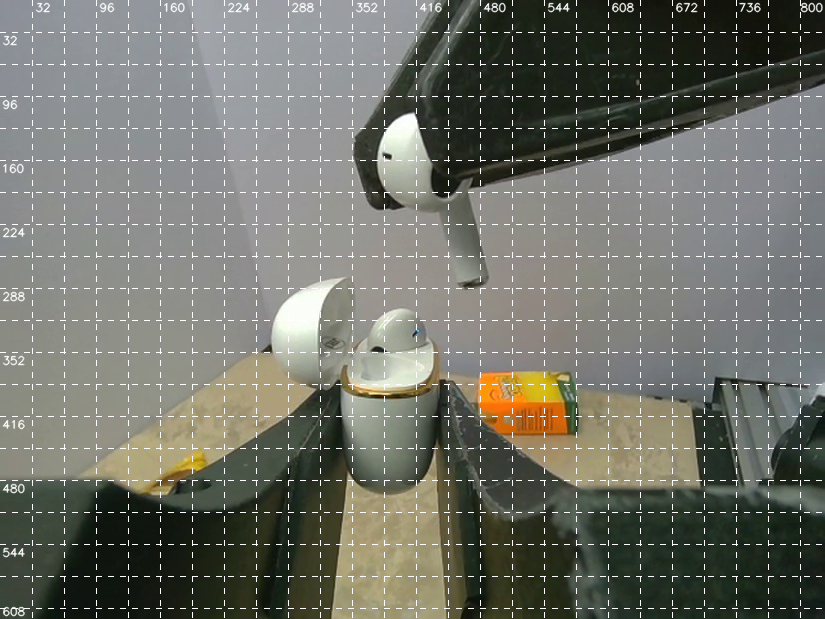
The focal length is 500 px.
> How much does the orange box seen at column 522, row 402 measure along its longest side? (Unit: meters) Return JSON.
{"value_m": 0.117}
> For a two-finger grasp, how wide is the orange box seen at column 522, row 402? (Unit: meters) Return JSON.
{"value_m": 0.080}
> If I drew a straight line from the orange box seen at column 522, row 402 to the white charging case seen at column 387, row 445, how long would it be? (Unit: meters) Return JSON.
{"value_m": 0.499}
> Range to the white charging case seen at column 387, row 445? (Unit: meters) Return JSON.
{"value_m": 0.112}
